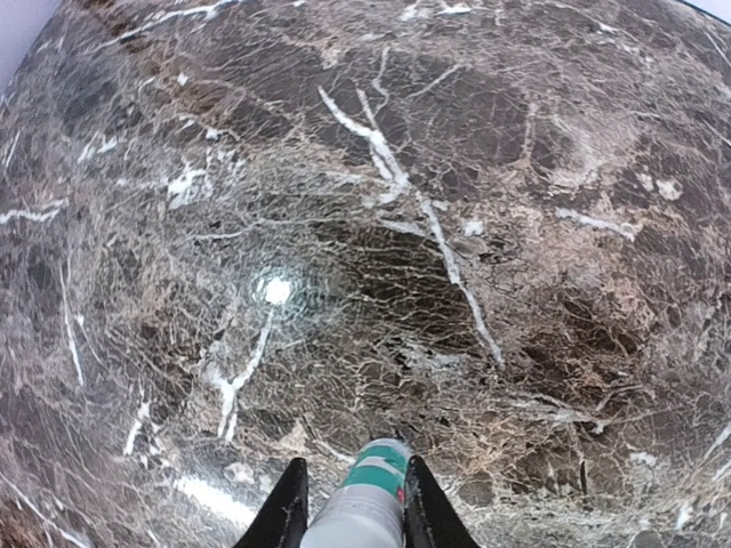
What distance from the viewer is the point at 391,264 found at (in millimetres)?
174

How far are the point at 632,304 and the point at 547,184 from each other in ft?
0.22

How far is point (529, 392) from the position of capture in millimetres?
151

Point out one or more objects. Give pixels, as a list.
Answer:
- green band [368, 478]

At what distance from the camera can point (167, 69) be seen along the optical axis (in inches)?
9.23

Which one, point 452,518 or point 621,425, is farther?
point 621,425

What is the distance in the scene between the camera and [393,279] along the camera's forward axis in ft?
0.56

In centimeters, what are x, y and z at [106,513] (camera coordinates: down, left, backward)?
(15.0, 15.6, -18.0)

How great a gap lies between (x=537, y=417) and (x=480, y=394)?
0.03 meters

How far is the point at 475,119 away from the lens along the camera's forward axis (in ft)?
0.58

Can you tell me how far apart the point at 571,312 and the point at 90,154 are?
0.32 metres

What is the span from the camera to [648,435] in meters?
0.13

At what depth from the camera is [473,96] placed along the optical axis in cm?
18.1

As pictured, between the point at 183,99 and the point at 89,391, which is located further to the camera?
the point at 183,99

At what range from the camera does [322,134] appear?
0.19m

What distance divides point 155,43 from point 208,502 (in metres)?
0.32

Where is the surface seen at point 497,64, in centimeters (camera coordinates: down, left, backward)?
(-11.4, -7.7, -18.2)

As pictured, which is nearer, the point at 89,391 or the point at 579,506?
the point at 579,506
